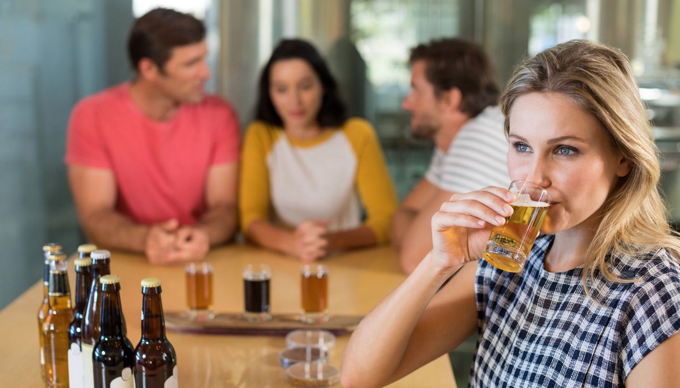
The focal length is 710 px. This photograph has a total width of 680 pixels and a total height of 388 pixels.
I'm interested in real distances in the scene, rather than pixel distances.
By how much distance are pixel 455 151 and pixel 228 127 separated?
40.9 inches

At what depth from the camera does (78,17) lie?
127 inches

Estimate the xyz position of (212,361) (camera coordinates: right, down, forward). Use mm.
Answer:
(-269, 352, 1500)

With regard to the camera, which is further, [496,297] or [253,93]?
[253,93]

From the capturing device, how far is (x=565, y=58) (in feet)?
3.91

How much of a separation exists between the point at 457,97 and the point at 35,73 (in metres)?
1.66

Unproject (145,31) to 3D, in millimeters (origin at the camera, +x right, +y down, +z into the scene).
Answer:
(-737, -615, 2705)

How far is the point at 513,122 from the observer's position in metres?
1.21

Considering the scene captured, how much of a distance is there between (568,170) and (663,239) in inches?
7.9

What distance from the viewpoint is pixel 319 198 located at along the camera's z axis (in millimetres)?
2859

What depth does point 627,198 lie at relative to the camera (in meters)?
1.18

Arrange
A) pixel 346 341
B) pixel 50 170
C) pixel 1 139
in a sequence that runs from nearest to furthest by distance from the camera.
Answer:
1. pixel 346 341
2. pixel 1 139
3. pixel 50 170

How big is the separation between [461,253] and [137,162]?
1815 mm

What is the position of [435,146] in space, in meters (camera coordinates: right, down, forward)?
(0.50, -0.25, 3.75)

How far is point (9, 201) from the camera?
2652 mm

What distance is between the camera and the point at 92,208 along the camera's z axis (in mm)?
2633

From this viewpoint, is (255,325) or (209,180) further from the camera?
(209,180)

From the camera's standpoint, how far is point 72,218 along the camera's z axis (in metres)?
3.34

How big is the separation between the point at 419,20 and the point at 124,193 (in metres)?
1.78

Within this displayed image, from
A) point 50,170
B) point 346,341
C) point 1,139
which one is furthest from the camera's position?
point 50,170

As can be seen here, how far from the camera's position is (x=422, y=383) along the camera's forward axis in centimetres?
142

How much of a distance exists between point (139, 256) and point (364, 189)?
90 cm

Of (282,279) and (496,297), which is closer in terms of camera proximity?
(496,297)
